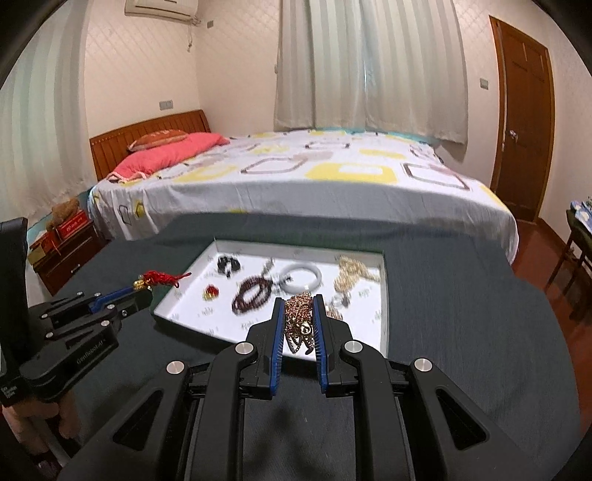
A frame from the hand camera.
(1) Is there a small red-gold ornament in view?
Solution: yes
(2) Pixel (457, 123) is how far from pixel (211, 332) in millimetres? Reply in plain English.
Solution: Taking depth into account, pixel (211, 332) and pixel (457, 123) are 2075 mm apart.
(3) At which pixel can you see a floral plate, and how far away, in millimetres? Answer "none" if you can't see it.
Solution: none
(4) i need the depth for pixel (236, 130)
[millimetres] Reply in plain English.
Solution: From the look of it, pixel (236, 130) is 1991 mm from the camera.
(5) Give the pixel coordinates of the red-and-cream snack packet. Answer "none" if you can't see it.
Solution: none
